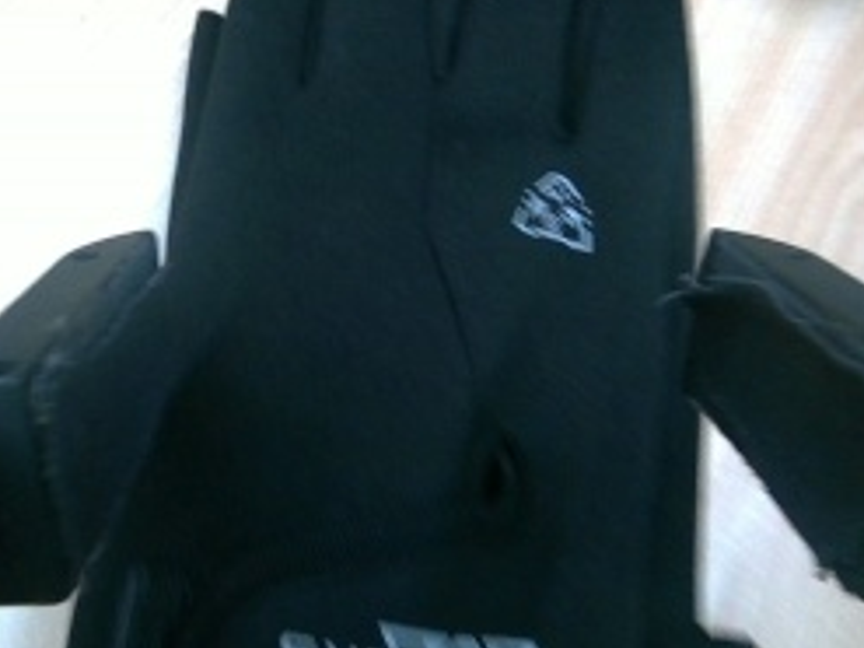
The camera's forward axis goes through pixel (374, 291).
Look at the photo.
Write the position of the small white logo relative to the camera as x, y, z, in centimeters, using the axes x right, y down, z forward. (3.7, -1.7, 15.9)
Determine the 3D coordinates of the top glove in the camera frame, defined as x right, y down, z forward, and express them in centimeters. (0.9, -1.4, 15.4)
